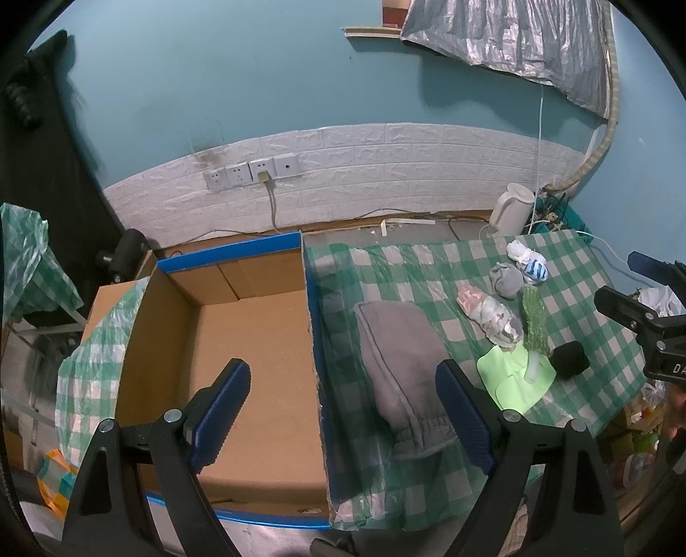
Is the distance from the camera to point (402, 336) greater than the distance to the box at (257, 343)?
no
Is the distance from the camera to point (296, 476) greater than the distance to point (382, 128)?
no
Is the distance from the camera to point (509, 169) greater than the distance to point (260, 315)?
yes
